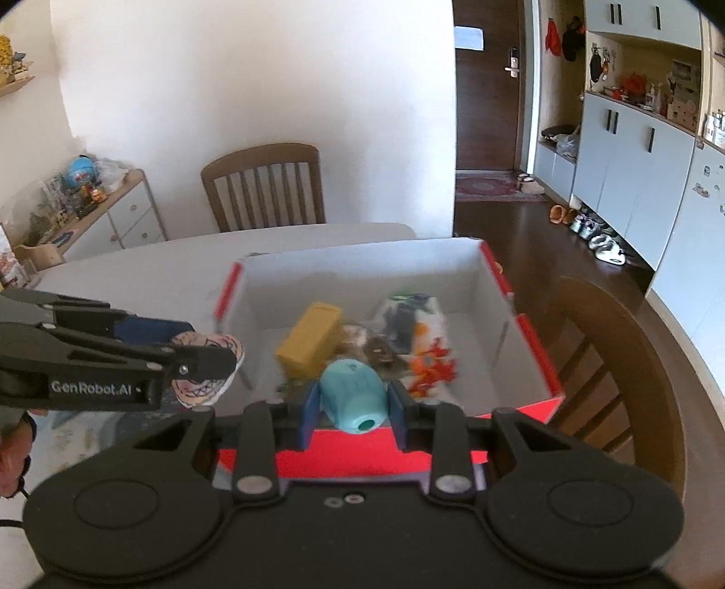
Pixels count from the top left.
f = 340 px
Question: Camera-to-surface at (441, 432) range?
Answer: 0.080m

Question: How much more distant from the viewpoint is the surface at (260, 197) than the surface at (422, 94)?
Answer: 0.198m

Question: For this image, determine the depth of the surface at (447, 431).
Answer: 0.080m

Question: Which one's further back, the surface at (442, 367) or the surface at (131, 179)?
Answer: the surface at (131, 179)

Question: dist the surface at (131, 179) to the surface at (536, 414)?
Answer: 1.542m

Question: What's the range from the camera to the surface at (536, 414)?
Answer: 0.211m

